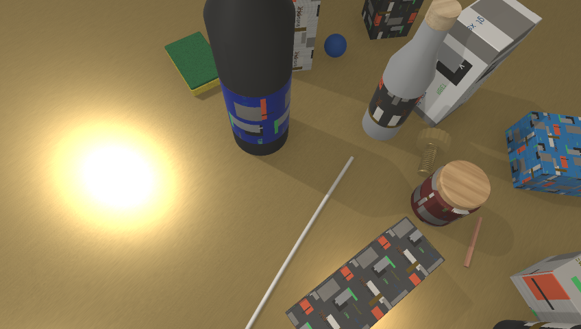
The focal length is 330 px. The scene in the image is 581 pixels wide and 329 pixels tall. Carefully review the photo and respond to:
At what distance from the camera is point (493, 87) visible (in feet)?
1.894

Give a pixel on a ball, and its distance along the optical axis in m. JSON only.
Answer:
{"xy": [335, 45], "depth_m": 0.557}

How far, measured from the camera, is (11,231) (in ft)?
1.473

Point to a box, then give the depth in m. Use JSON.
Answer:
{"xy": [369, 282], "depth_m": 0.352}

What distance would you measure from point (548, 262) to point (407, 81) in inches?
11.89

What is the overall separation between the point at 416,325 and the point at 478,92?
0.403 metres

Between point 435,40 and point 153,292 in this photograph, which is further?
point 153,292

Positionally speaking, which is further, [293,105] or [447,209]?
[293,105]

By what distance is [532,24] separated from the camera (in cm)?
39.4

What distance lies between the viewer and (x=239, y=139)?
1.580 ft

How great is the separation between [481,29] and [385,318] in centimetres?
37.6

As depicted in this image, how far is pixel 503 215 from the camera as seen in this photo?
19.04 inches

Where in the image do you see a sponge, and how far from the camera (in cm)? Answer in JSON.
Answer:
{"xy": [194, 62], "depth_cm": 54.5}

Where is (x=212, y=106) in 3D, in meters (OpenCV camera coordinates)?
(-0.130, -0.096, 0.540)

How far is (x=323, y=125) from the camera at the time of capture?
0.534m

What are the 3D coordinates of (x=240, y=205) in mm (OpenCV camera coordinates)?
(-72, 59, 475)

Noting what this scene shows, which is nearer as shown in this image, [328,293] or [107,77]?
[328,293]

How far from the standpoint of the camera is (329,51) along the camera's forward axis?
56.7 cm

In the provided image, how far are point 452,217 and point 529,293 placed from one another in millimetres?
143

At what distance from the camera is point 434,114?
516 millimetres

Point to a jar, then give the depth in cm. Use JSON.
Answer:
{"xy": [451, 193], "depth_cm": 39.0}
